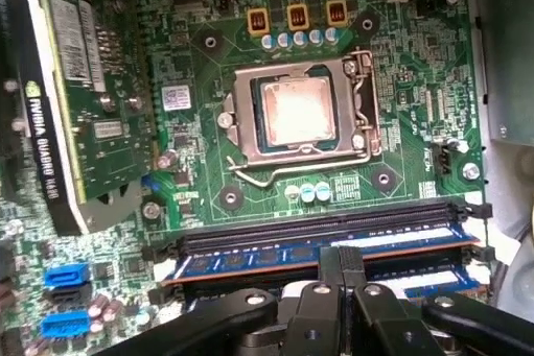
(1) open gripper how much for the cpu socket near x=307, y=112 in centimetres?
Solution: 5.1 cm
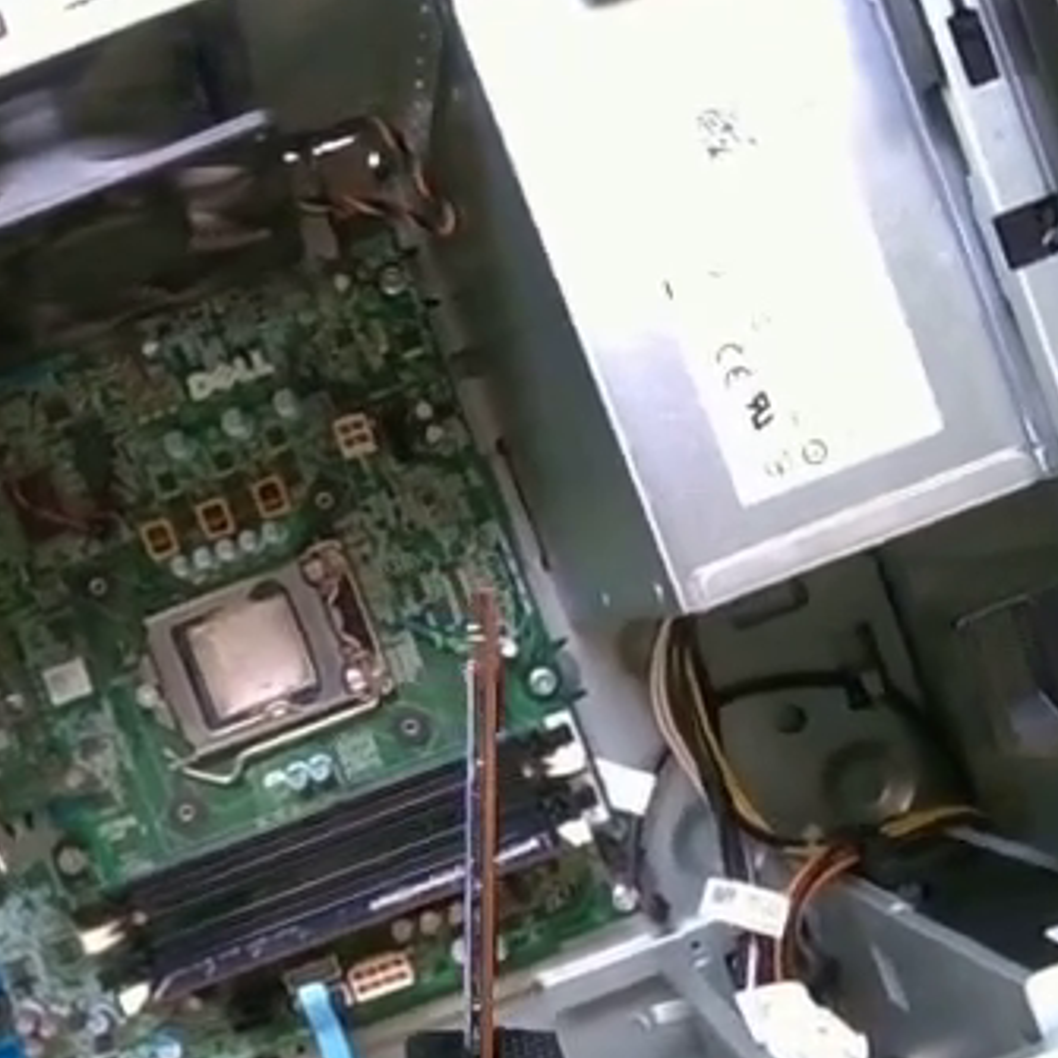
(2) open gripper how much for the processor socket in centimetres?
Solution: 6.5 cm
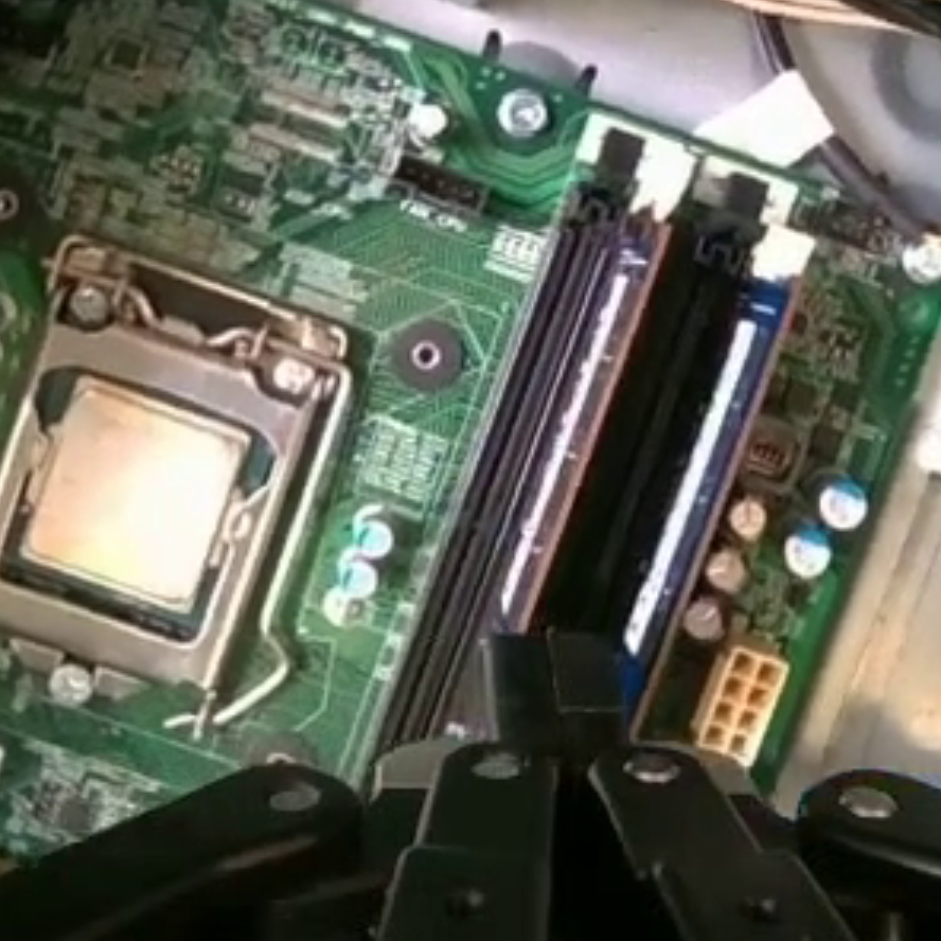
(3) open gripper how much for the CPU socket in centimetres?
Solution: 5.1 cm
